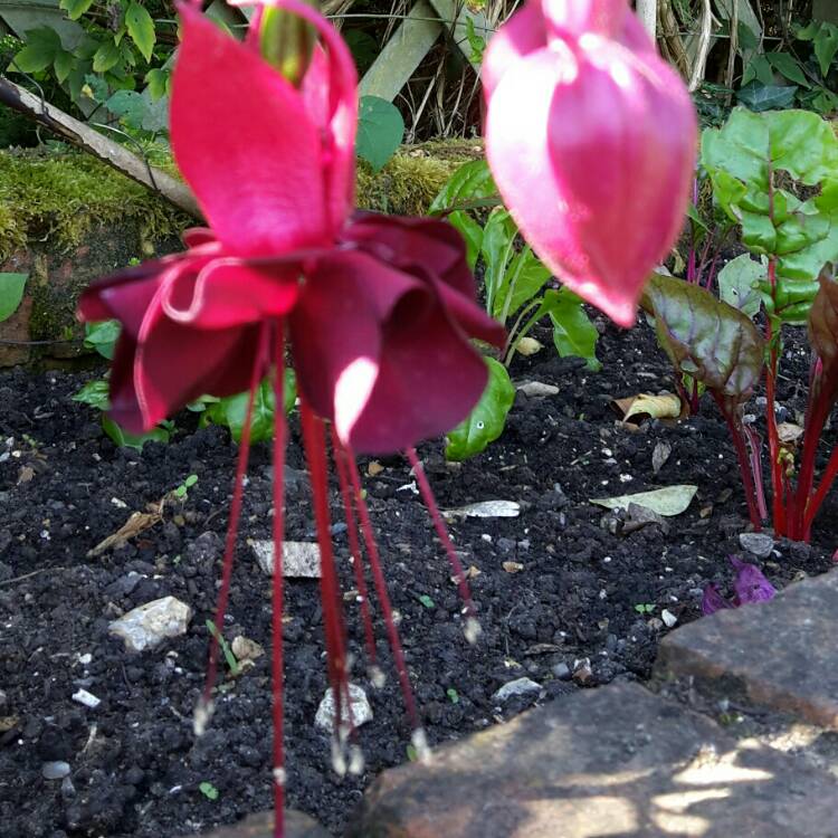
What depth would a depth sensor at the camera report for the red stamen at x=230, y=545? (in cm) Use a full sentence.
Along the camera's viewing axis, the red stamen at x=230, y=545 is 19.9 cm out.
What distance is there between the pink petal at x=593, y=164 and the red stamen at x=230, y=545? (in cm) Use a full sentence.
A straight line from the pink petal at x=593, y=164 to the red stamen at x=230, y=545 would be 5.9 cm long.
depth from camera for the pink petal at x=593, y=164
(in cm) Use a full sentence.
From where the picture was taken, the pink petal at x=593, y=164 is about 17.6 cm away.
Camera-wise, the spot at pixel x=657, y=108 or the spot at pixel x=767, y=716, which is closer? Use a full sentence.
Checking the spot at pixel x=657, y=108 against the spot at pixel x=767, y=716, the one with less depth is the spot at pixel x=657, y=108.
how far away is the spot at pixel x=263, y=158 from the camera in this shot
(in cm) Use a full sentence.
Measured from the camera, the spot at pixel x=263, y=158 is 18.2 cm away.
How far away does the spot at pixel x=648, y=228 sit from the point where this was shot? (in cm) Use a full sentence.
Seen from the camera, the spot at pixel x=648, y=228 lies at a depth of 17.7 cm.
